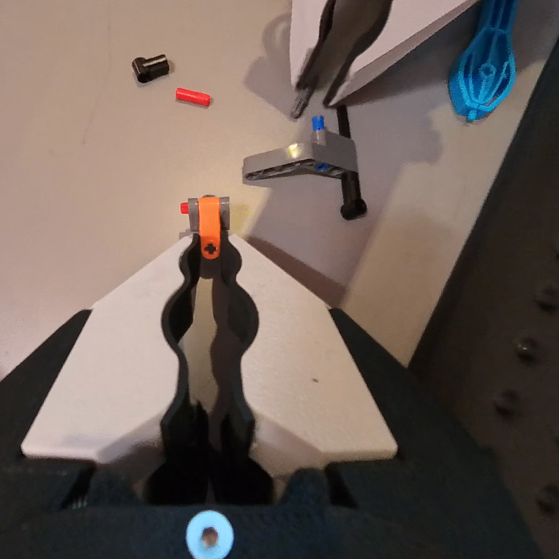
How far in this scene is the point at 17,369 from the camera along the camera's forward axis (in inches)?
2.74

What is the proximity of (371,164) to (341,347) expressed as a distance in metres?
0.12

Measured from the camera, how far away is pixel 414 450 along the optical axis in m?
0.07

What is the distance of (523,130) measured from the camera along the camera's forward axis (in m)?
0.20

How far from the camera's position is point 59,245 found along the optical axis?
14.6 cm

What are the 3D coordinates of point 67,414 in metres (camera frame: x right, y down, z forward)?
(-0.039, 0.025, 0.063)

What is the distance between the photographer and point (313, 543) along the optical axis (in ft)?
0.17

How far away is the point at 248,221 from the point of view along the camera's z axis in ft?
0.55

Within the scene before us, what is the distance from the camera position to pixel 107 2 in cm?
17.2

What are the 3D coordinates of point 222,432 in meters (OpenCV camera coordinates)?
(-0.024, 0.060, 0.147)

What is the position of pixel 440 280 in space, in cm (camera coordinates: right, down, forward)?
(6.7, 0.0, 18.0)

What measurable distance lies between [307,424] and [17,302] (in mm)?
133

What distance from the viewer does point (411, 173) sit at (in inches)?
7.38

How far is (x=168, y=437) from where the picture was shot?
68 mm
